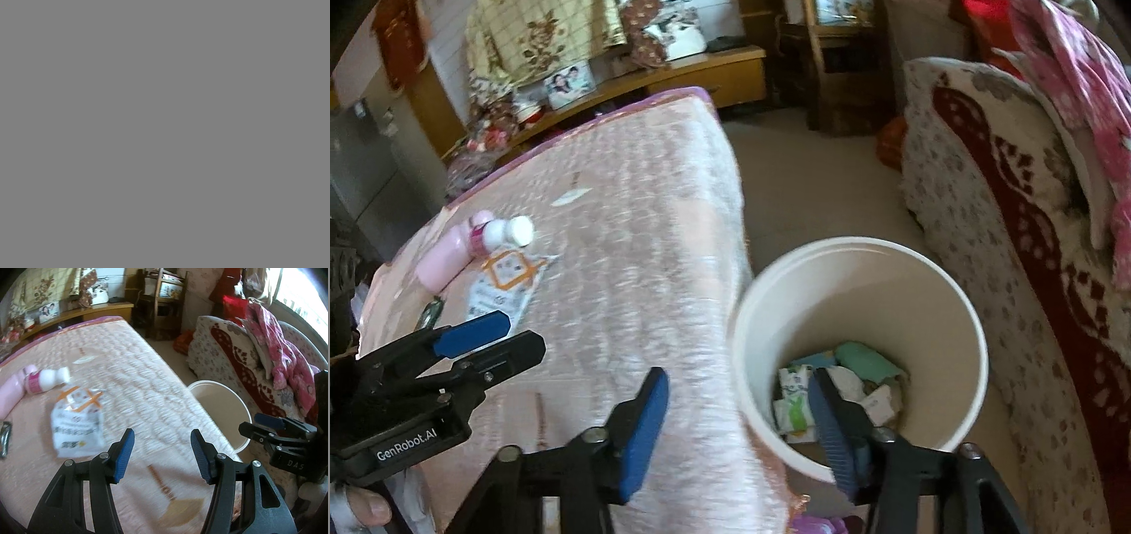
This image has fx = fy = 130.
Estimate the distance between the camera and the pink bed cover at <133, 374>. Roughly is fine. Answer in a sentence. Its depth is about 27 cm.
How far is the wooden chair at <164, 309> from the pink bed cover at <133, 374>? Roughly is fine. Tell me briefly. Around 130 cm, point to point.
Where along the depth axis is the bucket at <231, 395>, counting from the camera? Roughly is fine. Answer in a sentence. The bucket at <231, 395> sits about 43 cm away.
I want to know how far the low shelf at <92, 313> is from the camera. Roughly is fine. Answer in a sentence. The depth is 89 cm.
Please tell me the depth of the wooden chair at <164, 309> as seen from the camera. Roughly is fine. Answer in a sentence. The wooden chair at <164, 309> sits about 113 cm away.
